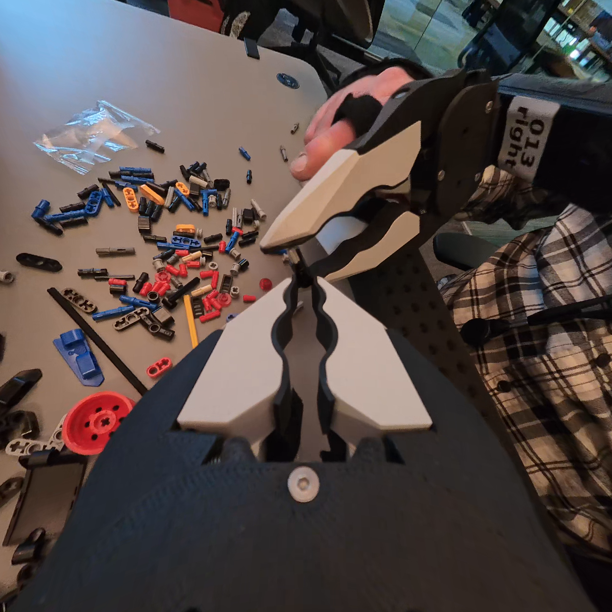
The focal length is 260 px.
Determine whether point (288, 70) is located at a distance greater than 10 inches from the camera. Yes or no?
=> Yes.
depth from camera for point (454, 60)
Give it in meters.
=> About 2.969 meters.
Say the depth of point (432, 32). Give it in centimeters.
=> About 310.5 centimeters.
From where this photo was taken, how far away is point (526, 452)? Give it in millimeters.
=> About 235 millimeters.
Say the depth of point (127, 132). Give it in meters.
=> About 0.246 meters.
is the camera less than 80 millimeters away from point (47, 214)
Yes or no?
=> No.
